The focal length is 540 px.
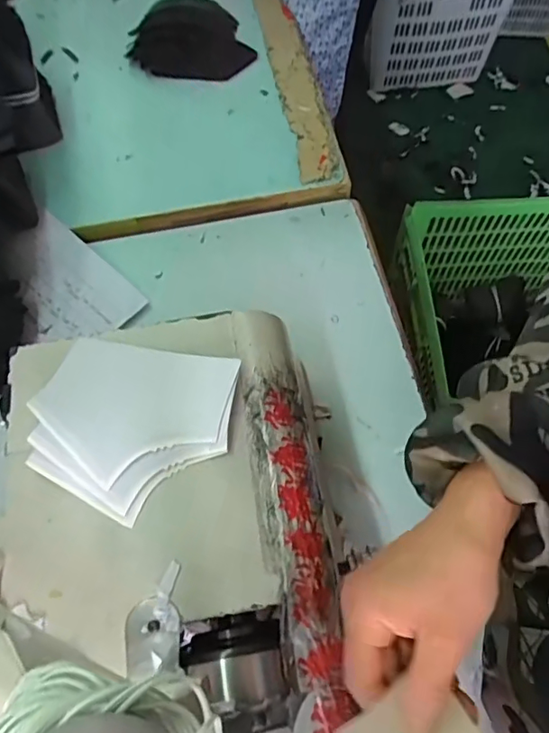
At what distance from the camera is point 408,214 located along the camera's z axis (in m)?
1.12

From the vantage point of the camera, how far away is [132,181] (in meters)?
0.70

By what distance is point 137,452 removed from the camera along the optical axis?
380 mm

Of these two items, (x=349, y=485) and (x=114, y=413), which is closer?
(x=114, y=413)

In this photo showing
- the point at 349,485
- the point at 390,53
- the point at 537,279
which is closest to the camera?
the point at 349,485

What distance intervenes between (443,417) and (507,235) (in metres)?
1.11

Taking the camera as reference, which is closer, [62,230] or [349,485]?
[349,485]

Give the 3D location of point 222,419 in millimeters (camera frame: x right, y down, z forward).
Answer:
(-38, 39, 387)

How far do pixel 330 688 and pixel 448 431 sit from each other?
0.17 m

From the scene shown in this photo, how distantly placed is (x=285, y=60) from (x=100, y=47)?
10.80 inches

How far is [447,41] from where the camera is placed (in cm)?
189.5

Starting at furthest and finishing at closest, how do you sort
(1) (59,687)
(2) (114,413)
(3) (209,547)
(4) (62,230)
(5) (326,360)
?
(4) (62,230) → (5) (326,360) → (2) (114,413) → (3) (209,547) → (1) (59,687)

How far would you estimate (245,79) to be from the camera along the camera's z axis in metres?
0.75

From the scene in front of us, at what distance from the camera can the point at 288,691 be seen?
12.45 inches

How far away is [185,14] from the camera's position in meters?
0.79

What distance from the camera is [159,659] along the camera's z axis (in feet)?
1.07

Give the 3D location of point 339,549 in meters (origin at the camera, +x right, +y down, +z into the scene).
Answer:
(0.059, 0.166, 0.482)

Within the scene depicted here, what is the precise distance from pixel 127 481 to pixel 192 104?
0.57m

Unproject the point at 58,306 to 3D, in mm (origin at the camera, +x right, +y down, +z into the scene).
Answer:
(-245, -67, 614)

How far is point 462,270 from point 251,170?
0.85 m

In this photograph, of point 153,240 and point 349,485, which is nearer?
point 349,485

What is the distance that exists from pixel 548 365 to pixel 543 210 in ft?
3.37

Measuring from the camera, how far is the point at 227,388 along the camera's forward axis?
397 mm
